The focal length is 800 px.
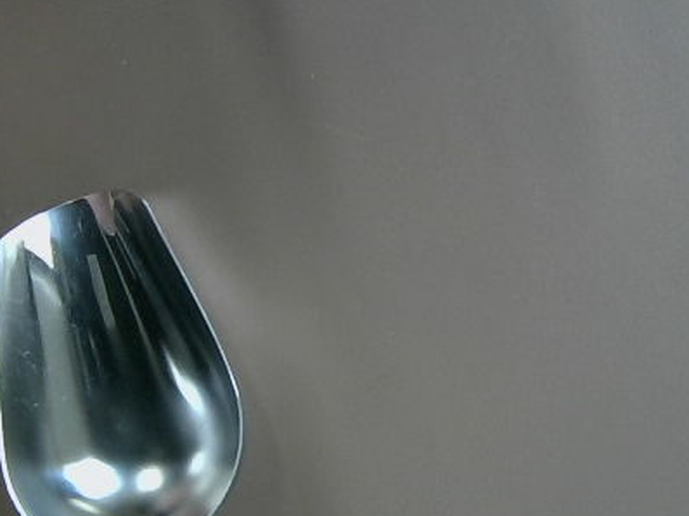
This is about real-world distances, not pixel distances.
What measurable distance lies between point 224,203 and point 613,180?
0.171 metres

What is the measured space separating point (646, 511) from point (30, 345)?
0.276 meters

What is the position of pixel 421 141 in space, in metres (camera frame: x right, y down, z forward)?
(0.034, -0.051, 0.349)

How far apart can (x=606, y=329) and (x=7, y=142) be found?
27.6 centimetres

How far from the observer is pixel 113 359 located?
34.0 centimetres

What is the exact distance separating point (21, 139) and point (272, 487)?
0.622ft

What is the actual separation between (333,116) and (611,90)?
122 millimetres

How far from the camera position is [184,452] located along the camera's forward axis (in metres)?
0.331

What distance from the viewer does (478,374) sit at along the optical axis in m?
0.351

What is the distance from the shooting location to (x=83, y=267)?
34.7cm

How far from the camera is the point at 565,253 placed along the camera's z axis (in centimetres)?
34.6

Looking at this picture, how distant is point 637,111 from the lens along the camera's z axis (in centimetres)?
34.2

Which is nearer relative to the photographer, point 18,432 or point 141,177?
point 18,432

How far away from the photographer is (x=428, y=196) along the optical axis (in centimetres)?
35.0

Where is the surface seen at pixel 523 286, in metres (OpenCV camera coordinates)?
(0.079, 0.013, 0.348)

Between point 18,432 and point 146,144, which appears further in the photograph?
point 146,144

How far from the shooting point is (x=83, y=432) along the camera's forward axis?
33.6 cm

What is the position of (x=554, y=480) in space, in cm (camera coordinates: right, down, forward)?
(9.4, 9.9, 35.0)

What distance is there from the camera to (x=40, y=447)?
0.334 m

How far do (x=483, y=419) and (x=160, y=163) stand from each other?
0.182m
